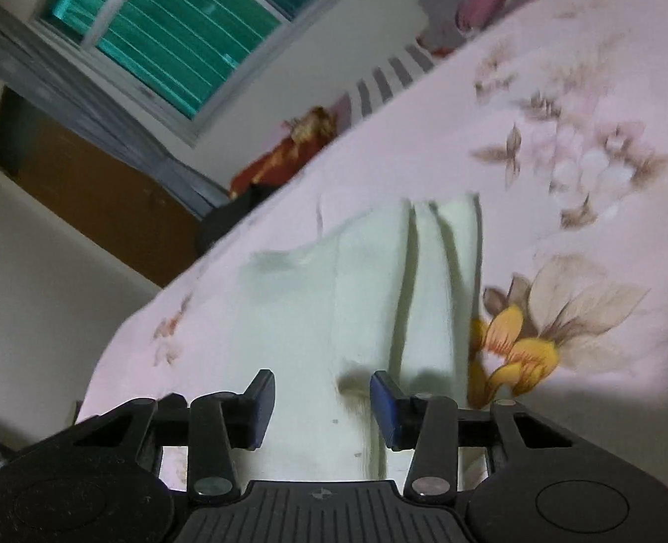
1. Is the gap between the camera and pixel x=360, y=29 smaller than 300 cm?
yes
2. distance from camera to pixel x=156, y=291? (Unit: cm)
That's 280.7 cm.
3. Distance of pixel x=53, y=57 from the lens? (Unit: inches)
Estimated at 55.7 in.
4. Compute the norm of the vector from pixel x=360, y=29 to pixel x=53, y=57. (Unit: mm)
About 1764 mm apart.
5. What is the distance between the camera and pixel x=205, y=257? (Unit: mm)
The camera is 657 mm from pixel x=205, y=257.
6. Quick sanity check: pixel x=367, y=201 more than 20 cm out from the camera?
yes
